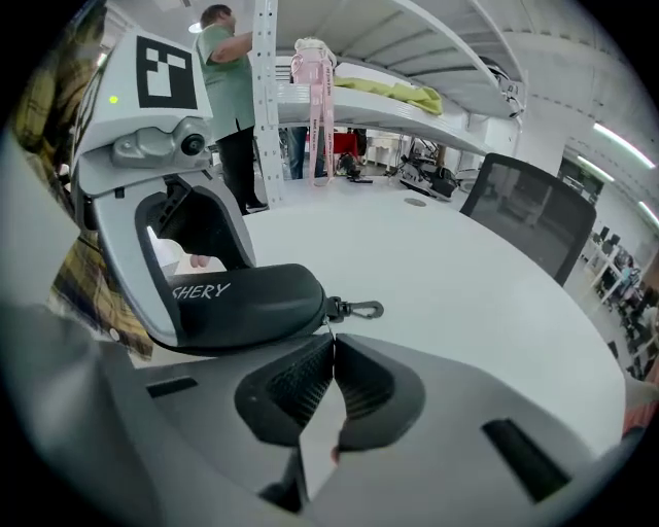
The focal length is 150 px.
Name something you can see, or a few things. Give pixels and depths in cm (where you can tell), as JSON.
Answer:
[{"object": "green shirt", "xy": [229, 72]}, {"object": "clip", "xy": [355, 308], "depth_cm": 15.4}]

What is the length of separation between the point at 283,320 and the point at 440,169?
4.478 ft

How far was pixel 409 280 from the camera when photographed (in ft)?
0.596

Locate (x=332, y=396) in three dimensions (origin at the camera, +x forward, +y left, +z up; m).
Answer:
(0.111, 0.001, -0.125)

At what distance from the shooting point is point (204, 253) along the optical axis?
0.130 m

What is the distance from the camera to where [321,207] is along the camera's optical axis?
1.123ft

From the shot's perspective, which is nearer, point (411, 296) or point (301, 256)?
point (411, 296)

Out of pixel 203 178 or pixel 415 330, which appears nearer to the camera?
pixel 203 178

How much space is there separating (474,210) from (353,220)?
57.0 centimetres

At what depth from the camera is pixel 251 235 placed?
260 mm

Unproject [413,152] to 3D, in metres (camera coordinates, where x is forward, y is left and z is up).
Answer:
(3.308, -2.090, 2.713)

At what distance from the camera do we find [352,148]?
297.9cm

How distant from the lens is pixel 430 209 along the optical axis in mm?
348

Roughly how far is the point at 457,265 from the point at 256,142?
49.0 cm

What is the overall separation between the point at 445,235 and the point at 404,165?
3.355 feet

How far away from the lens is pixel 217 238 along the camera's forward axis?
0.402ft

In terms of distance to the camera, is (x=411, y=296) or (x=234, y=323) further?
(x=411, y=296)

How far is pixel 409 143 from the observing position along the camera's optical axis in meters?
3.120
